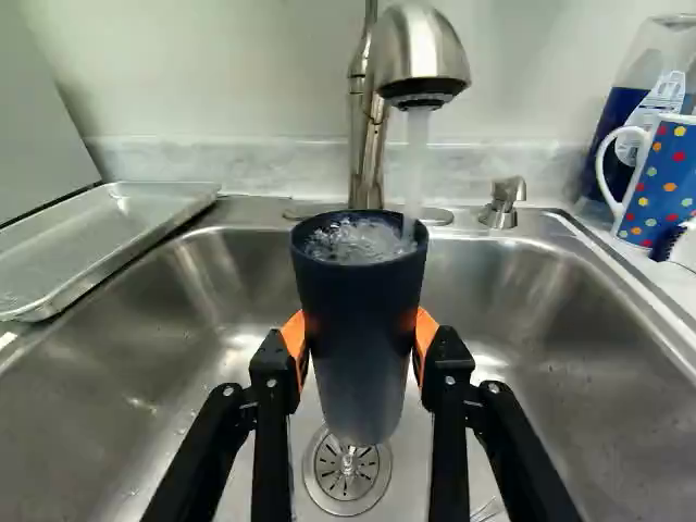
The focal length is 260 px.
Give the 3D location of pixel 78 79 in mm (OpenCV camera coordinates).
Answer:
(-460, -315, 406)

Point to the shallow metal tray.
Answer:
[103,245]

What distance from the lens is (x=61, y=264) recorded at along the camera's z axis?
0.30m

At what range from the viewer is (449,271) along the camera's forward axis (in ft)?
1.19

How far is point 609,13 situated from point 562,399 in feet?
1.61

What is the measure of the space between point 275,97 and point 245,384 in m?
0.45

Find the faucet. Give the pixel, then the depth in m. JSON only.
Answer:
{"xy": [419, 59], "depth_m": 0.127}

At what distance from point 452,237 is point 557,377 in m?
0.21

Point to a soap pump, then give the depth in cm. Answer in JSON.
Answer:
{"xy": [501, 204], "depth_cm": 35.6}

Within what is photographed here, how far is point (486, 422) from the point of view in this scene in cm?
11.3

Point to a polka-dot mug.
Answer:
[659, 179]

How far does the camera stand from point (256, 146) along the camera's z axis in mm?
437

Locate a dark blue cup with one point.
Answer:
(357,375)

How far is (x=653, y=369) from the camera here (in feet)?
0.69

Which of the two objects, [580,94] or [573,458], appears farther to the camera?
[580,94]

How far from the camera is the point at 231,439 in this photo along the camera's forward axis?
115mm

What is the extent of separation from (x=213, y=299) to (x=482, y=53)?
0.53 m

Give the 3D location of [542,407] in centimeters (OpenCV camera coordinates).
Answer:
(23.8, 17.6, 33.3)

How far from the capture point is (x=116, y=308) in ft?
0.94

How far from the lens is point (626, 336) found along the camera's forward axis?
0.24 m

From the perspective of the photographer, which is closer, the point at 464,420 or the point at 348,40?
the point at 464,420

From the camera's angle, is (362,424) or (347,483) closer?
(362,424)
